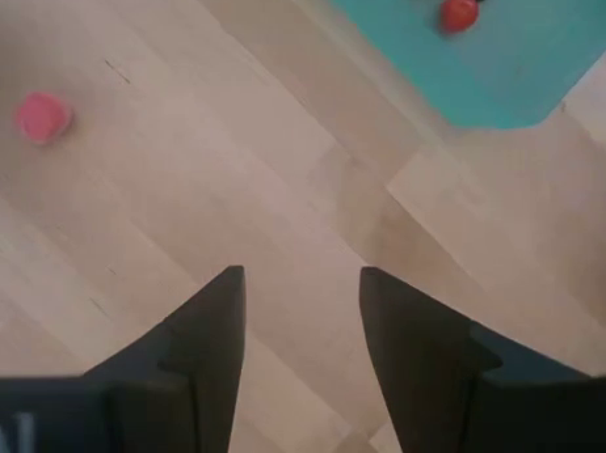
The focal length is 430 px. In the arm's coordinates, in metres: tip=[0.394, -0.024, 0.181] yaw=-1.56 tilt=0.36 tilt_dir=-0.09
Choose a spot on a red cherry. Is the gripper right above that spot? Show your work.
Red cherry: at (461, 8)
Spot straight below the gripper: (280, 245)
Offset right in the image ≈ 0.124 m
Offset up in the image ≈ 0.165 m
Image right, in the arm's axes = (cos(yaw), sin(yaw)) = (cos(-1.56), sin(-1.56)) = (0.011, -1.000)
Image up, in the arm's axes = (-sin(yaw), cos(yaw)) = (1.000, 0.011)
Move = offset right × image right + offset up × image up = 0.124 × (0.011, -1.000) + 0.165 × (1.000, 0.011) = (0.166, -0.122) m
Target = tip + move = (0.394, -0.024) + (0.166, -0.122) = (0.560, -0.146) m
Length of the move = √(0.166² + (-0.122)²) = 0.206 m
Lined up (within 0.02 m)? 0.206 ≥ 0.02, so no
